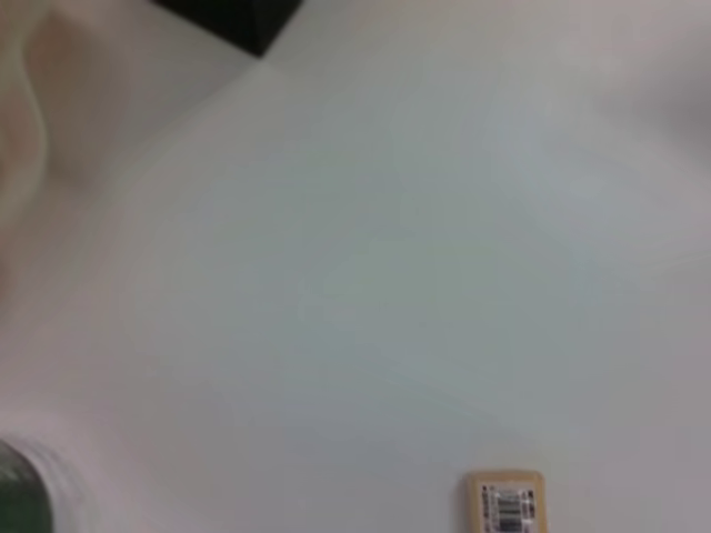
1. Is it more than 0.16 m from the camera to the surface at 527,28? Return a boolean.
true
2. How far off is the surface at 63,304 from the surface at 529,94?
0.186 m
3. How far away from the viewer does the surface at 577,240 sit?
0.243 m
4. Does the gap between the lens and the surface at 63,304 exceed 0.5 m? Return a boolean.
false
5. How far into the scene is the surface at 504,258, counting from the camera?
0.241 m
